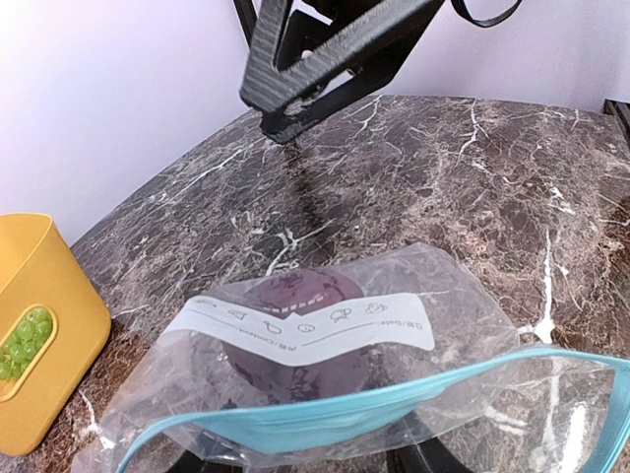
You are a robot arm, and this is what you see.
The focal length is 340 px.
I'm trying to tell which is farther from the camera, the surface at [382, 102] or the surface at [146, 213].
Answer:
The surface at [382, 102].
I need to know: is the surface at [509, 427] over 6 cm from the camera? Reply YES or NO.
Answer:
YES.
For the surface at [192, 456] and the surface at [195, 44], whose distance to the camera is larger?
Answer:
The surface at [195, 44].
quick q: the surface at [72, 299] farther from cam than the surface at [105, 16]? Reply YES or NO.
Answer:
NO.
How far do you reckon the surface at [105, 16] is from the surface at [72, 299]? (Unit: cm) A rough figure will do.
Answer:
50 cm.
how far apart the surface at [509, 427] and the surface at [192, 456]
(Unit: cm) A rough figure will do.
Answer:
16 cm.
